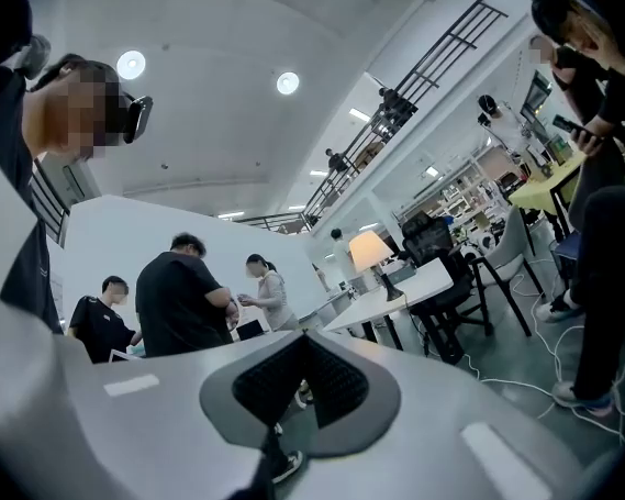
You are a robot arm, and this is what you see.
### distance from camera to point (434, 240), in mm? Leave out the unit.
1371

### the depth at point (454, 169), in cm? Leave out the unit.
232.4

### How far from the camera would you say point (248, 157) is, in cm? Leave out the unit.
474.5

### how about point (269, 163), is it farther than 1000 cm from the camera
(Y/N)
N

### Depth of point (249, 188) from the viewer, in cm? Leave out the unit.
581.7

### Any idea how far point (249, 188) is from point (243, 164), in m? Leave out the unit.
1.060

